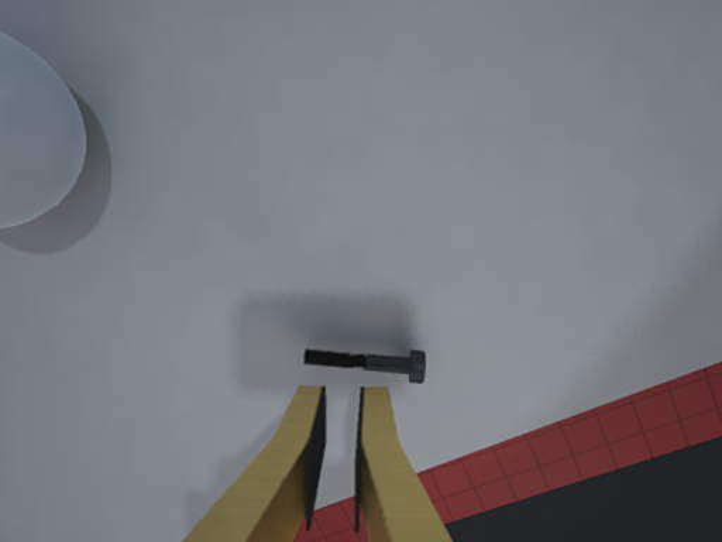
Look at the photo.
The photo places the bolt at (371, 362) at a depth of 16.0 cm.
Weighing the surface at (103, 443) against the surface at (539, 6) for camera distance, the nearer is the surface at (539, 6).
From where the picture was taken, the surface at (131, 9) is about 14.7 cm away.
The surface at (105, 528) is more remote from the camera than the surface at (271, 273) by 3.4 cm.
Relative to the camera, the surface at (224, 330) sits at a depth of 17.1 cm.
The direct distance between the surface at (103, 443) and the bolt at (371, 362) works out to 11.7 cm.
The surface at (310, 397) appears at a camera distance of 13.9 cm.
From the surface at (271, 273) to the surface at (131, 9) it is 9.4 cm.
